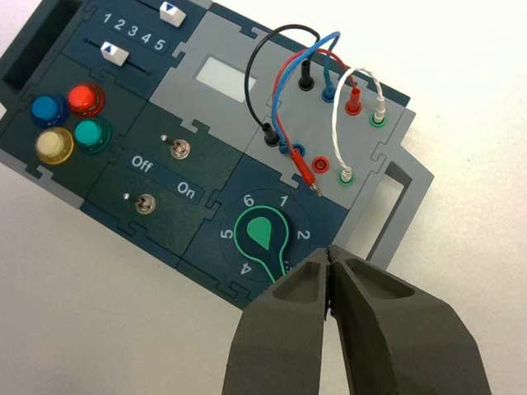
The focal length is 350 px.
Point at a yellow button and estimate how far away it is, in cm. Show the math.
Location: (54, 141)
Opposite edges: (37, 152), (72, 140)
Size in the image = √((72 − 37)² + (152 − 140)²) = 37 px
True size ≈ 3.0 cm
Depth = focal length × true size ÷ size in the image = 350 × 3.0 ÷ 37 = 28.4 cm
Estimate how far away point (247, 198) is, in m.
0.28
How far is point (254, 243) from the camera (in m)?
0.26
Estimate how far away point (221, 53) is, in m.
0.31
